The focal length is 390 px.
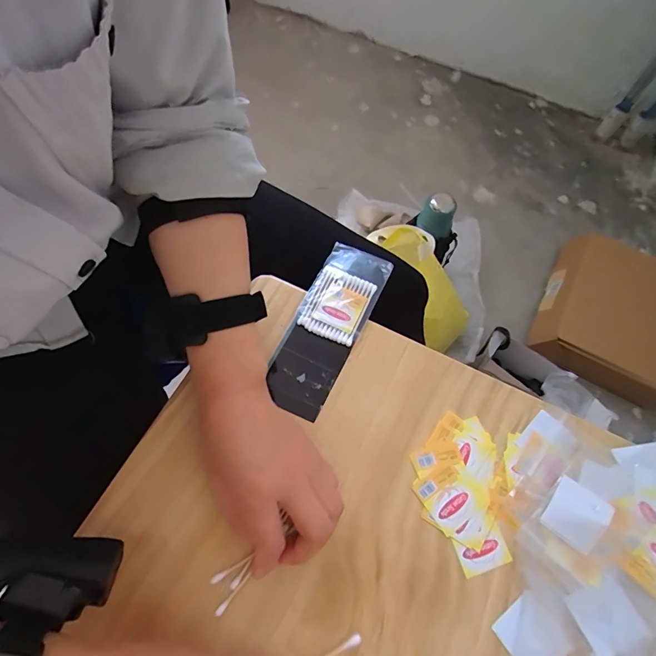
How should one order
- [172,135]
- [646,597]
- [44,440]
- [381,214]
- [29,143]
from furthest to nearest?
[381,214], [44,440], [646,597], [172,135], [29,143]

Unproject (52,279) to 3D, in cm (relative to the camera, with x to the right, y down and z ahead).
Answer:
(-15.3, -2.7, 21.9)

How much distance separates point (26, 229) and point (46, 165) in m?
0.036

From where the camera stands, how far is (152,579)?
0.950 feet

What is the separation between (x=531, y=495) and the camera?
30.8cm

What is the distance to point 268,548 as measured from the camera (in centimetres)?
25.3

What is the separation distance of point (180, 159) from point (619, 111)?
1.682 metres

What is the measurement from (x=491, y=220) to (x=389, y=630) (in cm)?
112.9

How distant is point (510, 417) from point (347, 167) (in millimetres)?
1130

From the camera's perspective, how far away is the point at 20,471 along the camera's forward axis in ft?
1.081

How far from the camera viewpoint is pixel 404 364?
360mm

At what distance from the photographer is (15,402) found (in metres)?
0.341

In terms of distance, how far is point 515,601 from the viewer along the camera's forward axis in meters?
0.284

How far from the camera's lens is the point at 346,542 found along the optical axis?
0.971 feet

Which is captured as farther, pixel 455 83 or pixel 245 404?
pixel 455 83

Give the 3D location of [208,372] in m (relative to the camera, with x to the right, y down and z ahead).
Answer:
(-0.084, 0.032, 0.277)

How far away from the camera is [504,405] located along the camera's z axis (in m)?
0.353

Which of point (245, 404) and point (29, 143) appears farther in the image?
point (245, 404)

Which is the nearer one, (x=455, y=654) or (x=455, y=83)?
(x=455, y=654)

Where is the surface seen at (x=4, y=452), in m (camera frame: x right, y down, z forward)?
(-0.269, 0.104, 0.328)

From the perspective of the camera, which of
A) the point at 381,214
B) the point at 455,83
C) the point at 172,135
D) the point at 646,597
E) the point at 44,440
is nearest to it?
the point at 172,135

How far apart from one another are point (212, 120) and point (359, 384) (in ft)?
0.760

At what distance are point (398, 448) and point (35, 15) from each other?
0.330 m
